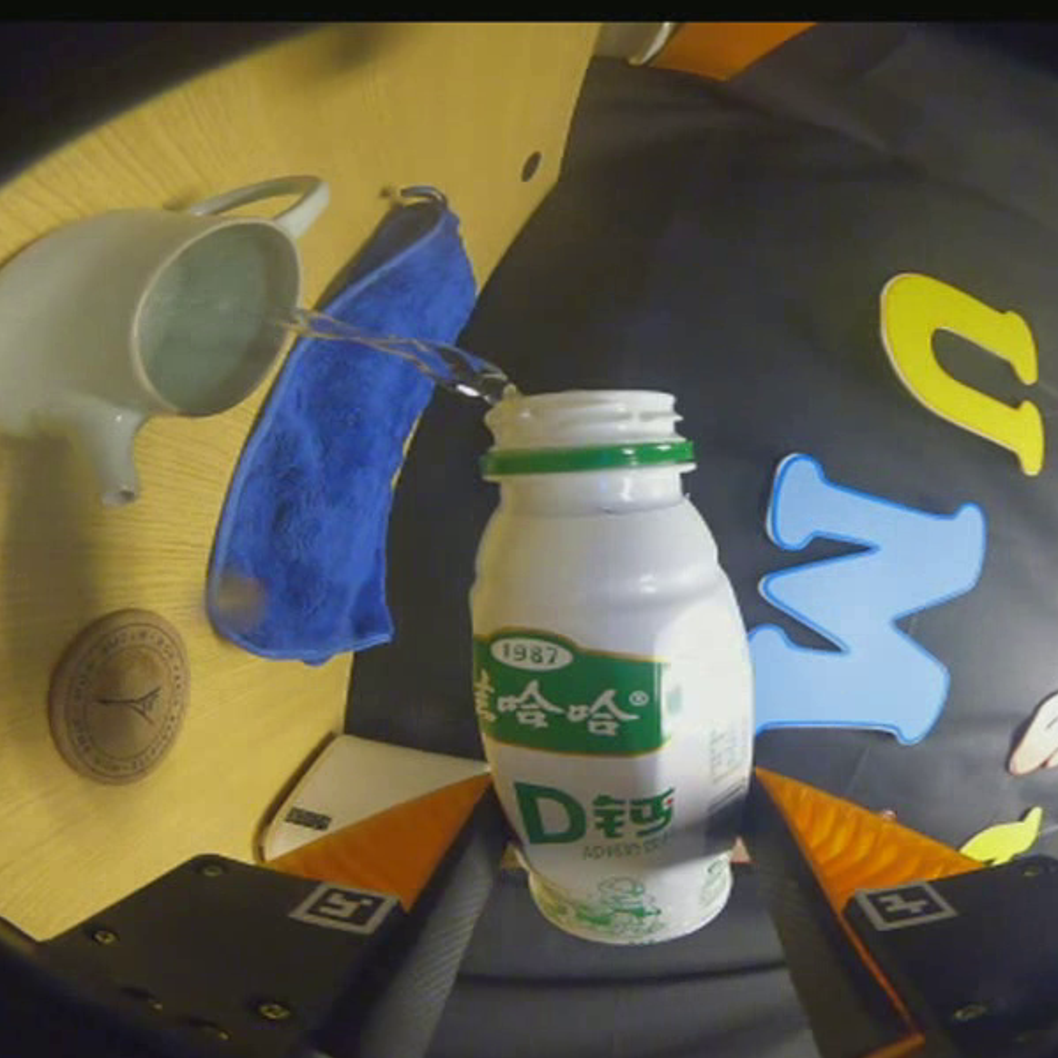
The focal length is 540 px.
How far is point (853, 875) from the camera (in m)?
0.082
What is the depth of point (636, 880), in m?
0.114
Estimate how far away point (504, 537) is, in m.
0.100
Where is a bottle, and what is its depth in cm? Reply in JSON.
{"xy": [613, 654], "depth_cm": 9.3}
